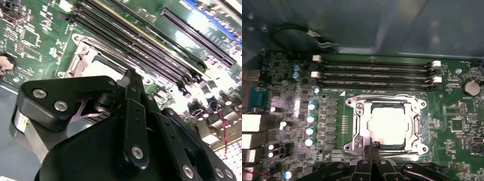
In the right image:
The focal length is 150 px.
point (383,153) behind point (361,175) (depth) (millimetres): 91
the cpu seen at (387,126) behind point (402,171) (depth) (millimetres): 76
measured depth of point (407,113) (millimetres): 185
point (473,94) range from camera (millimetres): 195
